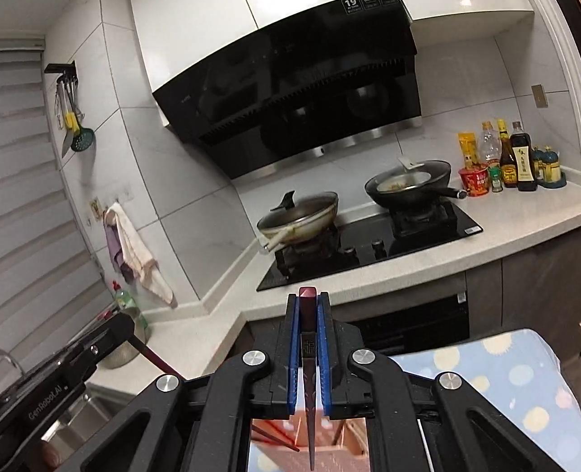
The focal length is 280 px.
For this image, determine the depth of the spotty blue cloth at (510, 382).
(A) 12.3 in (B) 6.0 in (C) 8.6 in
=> A
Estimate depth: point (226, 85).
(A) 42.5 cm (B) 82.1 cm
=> B
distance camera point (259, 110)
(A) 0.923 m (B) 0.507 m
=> A
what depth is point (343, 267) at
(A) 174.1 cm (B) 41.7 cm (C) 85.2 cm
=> C
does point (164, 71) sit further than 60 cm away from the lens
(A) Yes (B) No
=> A
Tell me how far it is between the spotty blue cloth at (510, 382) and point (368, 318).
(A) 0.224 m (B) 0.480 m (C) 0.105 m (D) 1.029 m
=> B
